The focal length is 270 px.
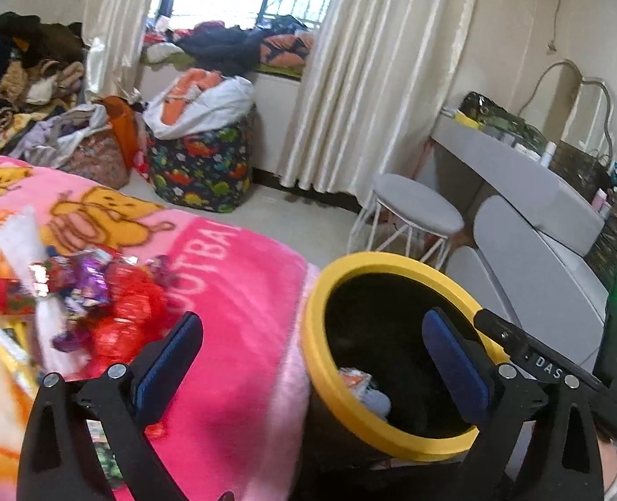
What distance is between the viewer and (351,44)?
3.022 ft

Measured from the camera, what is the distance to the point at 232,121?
0.953 meters

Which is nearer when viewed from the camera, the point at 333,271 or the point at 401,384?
the point at 333,271

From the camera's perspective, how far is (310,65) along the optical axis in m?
0.996

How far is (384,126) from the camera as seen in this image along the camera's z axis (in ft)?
3.818

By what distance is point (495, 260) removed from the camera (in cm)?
61.4

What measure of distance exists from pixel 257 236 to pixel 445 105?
4.288ft

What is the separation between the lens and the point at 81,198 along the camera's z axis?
0.287 m

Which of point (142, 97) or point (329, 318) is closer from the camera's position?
point (329, 318)

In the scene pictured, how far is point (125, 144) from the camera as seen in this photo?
46.02 inches

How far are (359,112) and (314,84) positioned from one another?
0.256 meters

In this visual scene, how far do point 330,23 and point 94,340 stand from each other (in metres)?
1.282

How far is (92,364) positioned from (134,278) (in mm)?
85

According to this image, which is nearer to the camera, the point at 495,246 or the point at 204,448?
the point at 204,448

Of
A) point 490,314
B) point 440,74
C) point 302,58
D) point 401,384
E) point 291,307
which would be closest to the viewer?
point 490,314

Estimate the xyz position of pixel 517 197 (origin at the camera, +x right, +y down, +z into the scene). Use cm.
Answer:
(55.3, -13.4, 54.7)

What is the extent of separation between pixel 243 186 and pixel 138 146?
0.787 m

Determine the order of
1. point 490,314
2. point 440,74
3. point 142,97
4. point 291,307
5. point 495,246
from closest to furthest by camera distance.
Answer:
point 490,314 < point 291,307 < point 495,246 < point 440,74 < point 142,97

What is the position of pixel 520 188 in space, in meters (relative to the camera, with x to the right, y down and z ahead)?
(0.560, -0.159, 0.540)

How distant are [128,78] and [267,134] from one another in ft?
3.155

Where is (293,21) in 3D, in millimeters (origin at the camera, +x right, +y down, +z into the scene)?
(-89, -1308, 1133)

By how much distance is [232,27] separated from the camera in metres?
1.207

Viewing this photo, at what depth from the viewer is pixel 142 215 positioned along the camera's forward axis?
0.313 metres
